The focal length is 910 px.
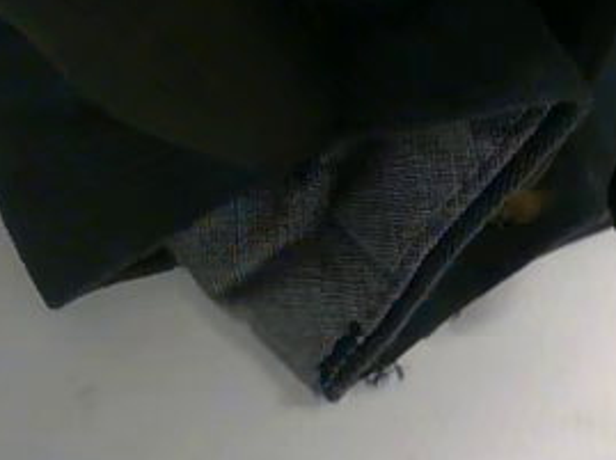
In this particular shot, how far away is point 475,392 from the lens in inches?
6.04

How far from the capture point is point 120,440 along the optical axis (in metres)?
0.127

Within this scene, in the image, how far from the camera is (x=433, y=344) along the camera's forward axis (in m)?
0.152

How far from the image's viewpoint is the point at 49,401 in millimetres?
124

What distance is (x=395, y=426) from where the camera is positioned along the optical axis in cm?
14.5

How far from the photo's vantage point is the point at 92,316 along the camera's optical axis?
12.9 cm

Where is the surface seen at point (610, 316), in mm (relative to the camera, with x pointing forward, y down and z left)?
(171, 17, -59)

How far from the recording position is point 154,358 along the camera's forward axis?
131 mm

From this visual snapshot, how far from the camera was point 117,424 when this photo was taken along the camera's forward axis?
0.416ft
